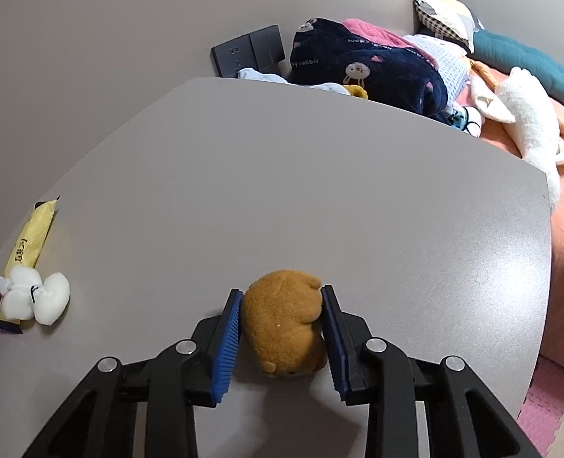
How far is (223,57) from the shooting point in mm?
396

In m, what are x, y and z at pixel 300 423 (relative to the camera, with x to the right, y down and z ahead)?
(0.008, 0.085, 0.094)

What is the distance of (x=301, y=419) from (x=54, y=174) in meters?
0.40

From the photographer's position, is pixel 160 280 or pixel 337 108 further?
pixel 337 108

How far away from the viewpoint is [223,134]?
241mm

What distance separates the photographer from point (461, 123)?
1.759 ft

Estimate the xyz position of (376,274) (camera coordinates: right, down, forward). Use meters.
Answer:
(0.050, 0.024, 0.133)

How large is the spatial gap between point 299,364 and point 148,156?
0.805 feet

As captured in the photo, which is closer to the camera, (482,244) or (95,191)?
(482,244)

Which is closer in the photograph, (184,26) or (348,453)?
(348,453)

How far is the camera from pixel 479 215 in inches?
5.63

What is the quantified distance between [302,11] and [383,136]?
0.51 meters

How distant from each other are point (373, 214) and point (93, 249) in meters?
0.21

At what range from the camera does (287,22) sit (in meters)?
0.46

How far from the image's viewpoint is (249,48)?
16.70 inches

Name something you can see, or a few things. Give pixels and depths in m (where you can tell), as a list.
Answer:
- wrapper [29, 240]
- white goose plush [534, 122]
- white plush toy [36, 297]
- brown plush toy [283, 323]: 0.097 m
- dark socket panel [248, 50]: 0.424 m

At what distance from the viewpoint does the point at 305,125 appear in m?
0.23

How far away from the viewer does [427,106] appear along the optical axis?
1.156 ft
